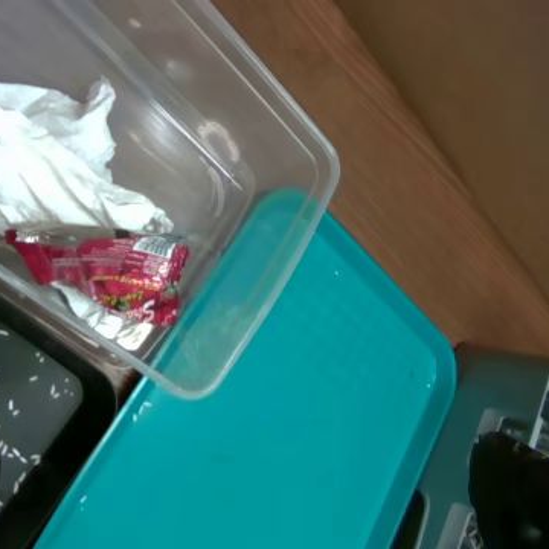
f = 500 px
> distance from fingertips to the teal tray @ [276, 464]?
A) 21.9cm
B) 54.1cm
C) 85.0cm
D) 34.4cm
D) 34.4cm
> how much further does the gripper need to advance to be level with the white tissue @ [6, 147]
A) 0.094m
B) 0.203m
B) 0.203m
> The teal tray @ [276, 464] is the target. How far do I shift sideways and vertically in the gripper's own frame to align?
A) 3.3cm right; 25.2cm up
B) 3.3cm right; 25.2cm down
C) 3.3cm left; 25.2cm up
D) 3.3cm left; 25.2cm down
B) 3.3cm right; 25.2cm down
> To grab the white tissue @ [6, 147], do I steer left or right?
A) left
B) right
A) left
